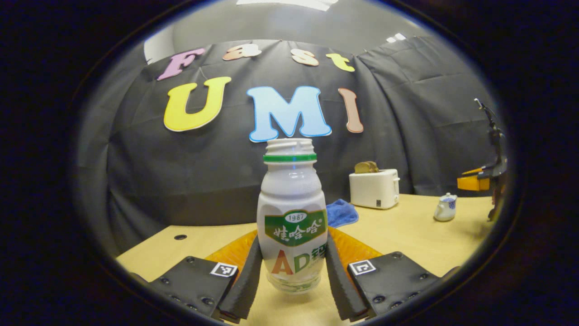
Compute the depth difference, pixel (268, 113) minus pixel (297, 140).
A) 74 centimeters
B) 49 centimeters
B)
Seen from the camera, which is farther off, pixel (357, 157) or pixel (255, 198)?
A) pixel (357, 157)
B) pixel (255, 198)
A)
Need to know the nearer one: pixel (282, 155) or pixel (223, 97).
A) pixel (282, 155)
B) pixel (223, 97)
A)
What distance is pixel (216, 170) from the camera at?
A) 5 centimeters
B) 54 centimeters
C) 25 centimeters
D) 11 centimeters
B)
